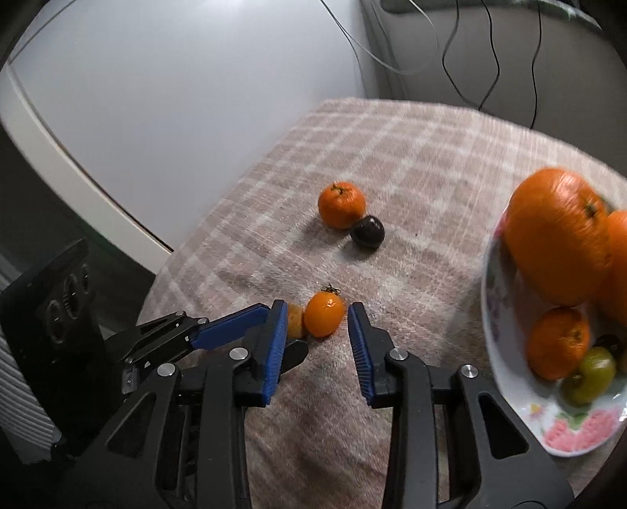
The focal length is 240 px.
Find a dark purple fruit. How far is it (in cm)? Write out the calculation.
Location: (366, 232)
Edge pixels: (356, 222), (381, 243)
Size in the image = √((381 − 356)² + (243 − 222)²) = 33 px
True size ≈ 2.3 cm
Depth = focal length × true size ÷ size in the image = 240 × 2.3 ÷ 33 = 16.7 cm
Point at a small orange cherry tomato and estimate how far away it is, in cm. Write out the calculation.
Location: (325, 310)
Edge pixels: (308, 303), (340, 321)
Size in the image = √((340 − 308)² + (321 − 303)²) = 37 px
True size ≈ 2.3 cm
Depth = focal length × true size ÷ size in the image = 240 × 2.3 ÷ 37 = 14.9 cm
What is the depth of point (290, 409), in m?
0.126
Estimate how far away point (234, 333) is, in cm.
15.0
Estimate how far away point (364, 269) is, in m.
0.167
